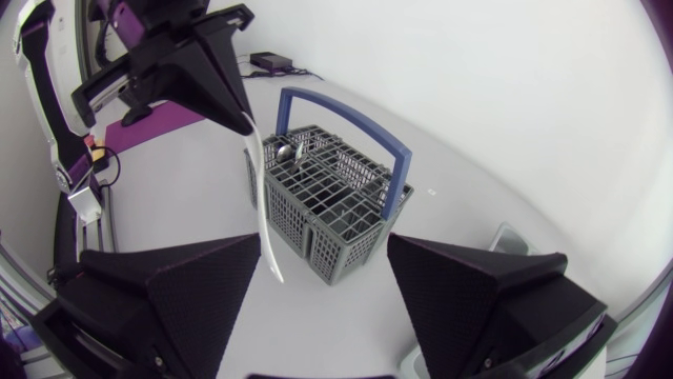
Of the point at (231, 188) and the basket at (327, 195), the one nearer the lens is the basket at (327, 195).
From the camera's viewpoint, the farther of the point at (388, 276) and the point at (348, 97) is the point at (348, 97).
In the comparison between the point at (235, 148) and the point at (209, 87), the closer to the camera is the point at (209, 87).
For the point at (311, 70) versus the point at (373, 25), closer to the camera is the point at (373, 25).
